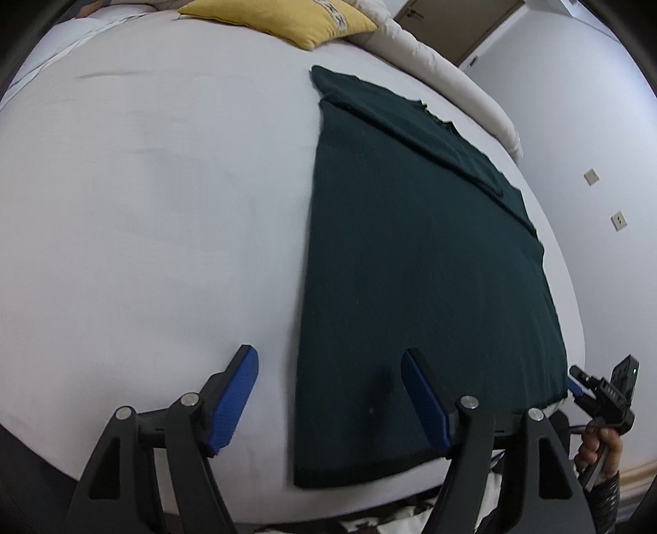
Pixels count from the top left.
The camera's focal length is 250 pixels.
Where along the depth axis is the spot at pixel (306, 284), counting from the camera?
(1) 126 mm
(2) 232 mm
(1) 126 mm
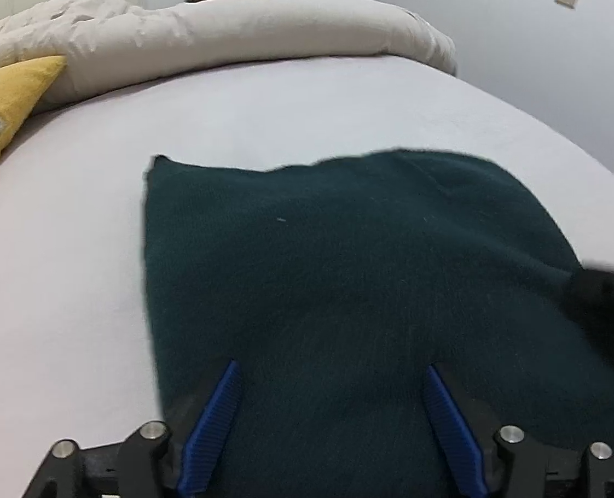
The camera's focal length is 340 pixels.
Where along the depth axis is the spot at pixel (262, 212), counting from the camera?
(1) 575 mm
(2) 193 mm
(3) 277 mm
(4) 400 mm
(2) 193 mm
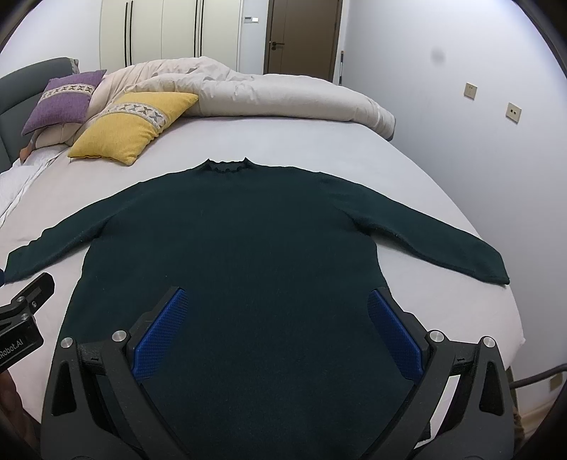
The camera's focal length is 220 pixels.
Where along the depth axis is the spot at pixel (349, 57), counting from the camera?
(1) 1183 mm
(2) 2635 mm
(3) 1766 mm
(3) 1766 mm
